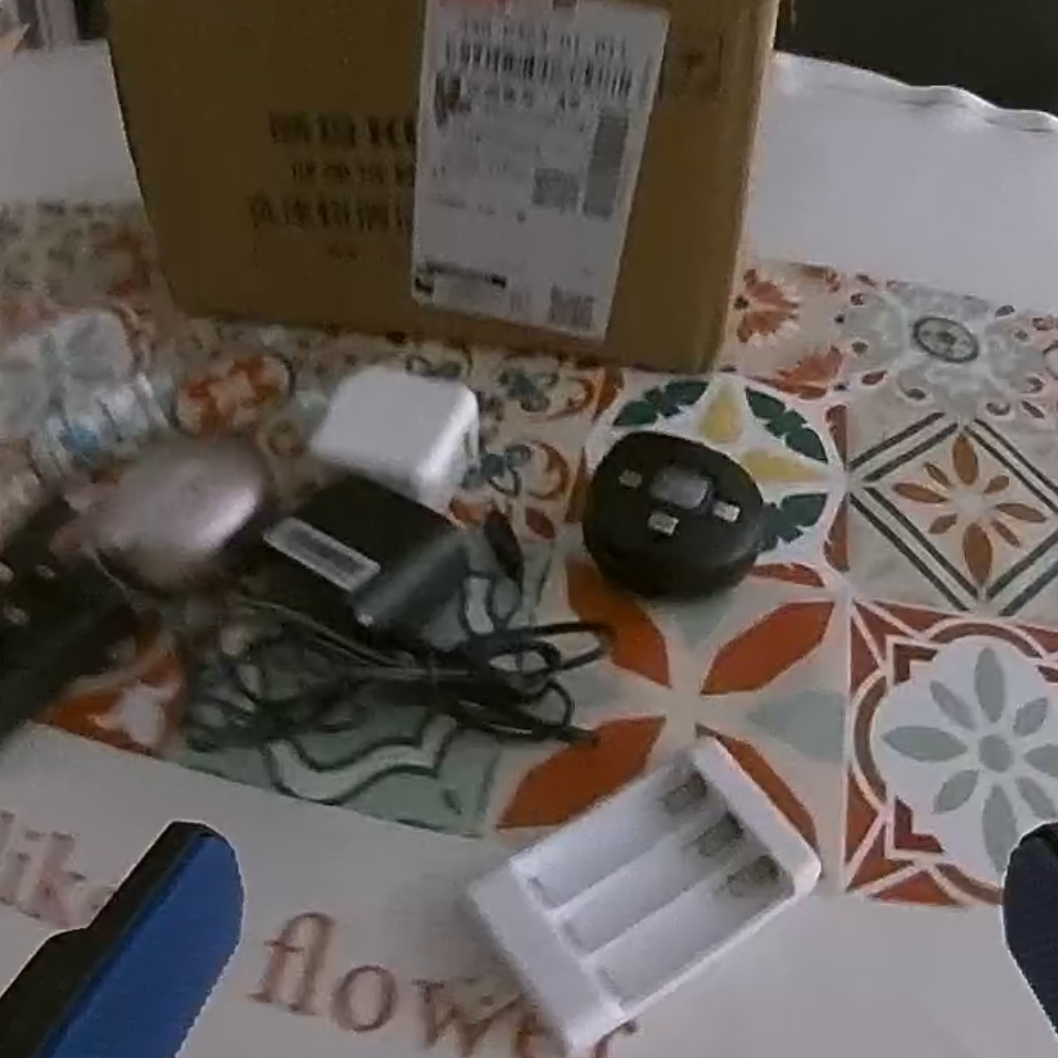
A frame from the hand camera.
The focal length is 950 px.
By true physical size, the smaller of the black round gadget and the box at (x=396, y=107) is the black round gadget.
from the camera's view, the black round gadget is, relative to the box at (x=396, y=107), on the right.
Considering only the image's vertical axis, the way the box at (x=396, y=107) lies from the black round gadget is up.
